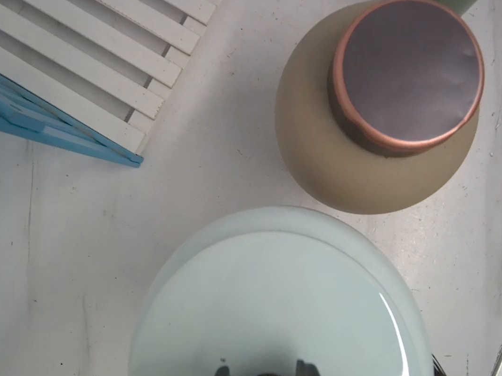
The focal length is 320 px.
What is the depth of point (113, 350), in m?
0.278
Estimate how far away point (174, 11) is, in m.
0.291
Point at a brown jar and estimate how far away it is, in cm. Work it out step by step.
Pixel: (383, 79)
Edge pixels: (276, 105), (478, 105)
Size in the image = 478 - 276 = 202 px
Physical size ≈ 10.0 cm
Depth = focal length · physical size / size in the image = 320 · 10.0 / 202 = 15.8 cm
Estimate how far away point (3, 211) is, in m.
0.279
